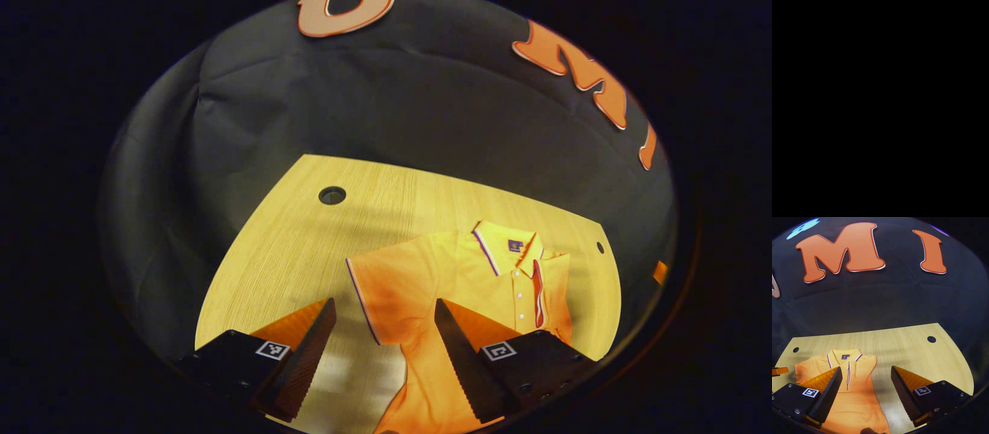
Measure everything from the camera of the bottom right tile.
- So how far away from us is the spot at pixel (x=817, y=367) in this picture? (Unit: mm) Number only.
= 322
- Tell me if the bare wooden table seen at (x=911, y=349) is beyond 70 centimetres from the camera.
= No.
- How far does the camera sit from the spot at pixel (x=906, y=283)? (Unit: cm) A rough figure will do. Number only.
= 37
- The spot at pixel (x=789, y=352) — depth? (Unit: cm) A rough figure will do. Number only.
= 39
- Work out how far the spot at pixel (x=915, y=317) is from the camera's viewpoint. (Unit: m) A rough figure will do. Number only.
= 0.52
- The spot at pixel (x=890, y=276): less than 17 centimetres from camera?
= No.
